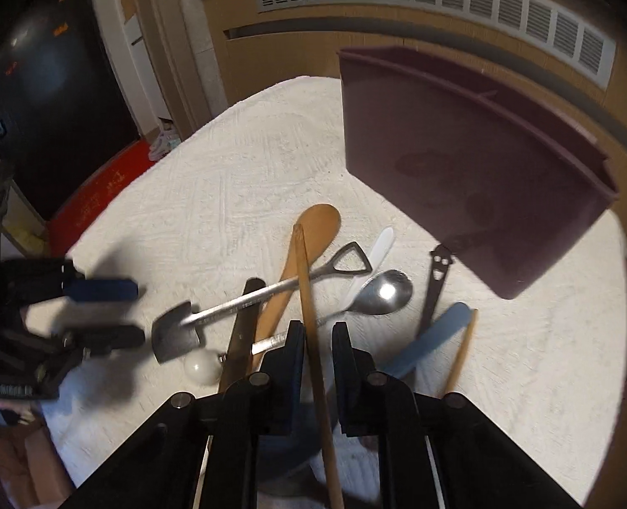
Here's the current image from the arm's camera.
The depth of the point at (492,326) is 0.127 m.
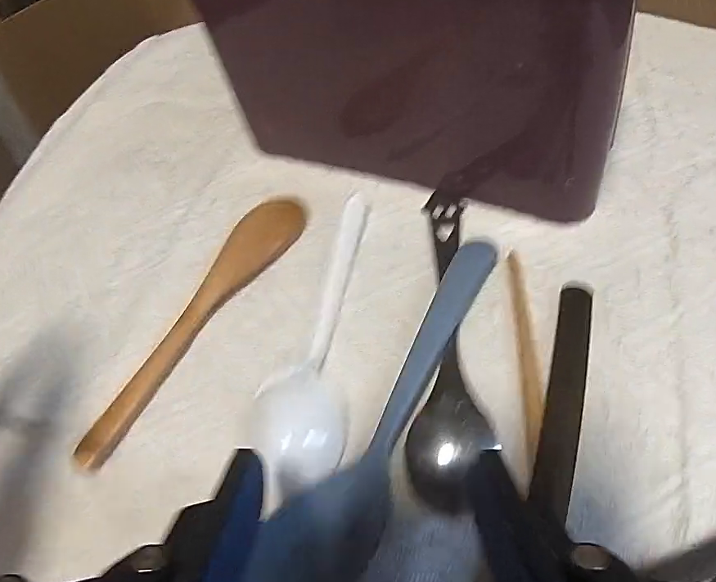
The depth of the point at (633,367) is 0.150 m.
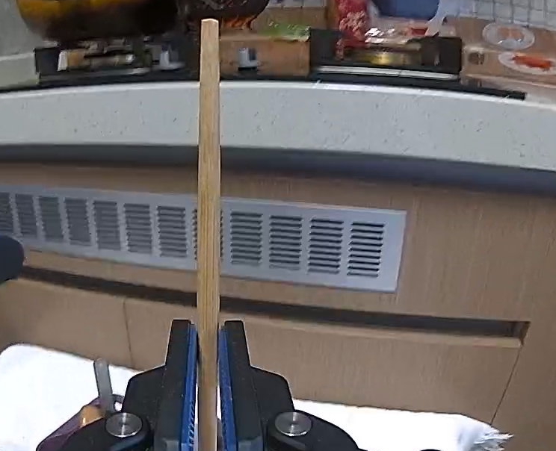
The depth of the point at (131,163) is 0.430 m.
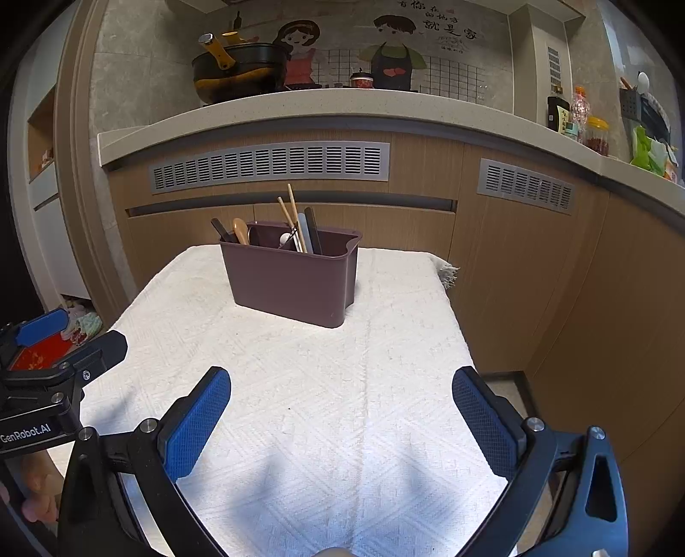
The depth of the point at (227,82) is 0.511 m.
